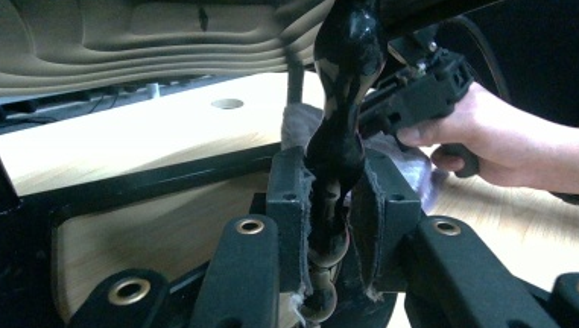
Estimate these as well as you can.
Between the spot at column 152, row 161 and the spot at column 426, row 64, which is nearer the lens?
spot at column 426, row 64
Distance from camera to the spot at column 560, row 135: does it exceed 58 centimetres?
No
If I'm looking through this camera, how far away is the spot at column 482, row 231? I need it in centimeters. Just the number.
27.2
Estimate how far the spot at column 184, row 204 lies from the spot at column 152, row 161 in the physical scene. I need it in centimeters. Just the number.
8.5
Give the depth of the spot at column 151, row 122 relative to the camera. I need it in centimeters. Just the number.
42.6
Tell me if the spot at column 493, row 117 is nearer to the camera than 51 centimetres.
Yes
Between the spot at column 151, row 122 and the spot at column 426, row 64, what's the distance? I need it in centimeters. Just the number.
33.3
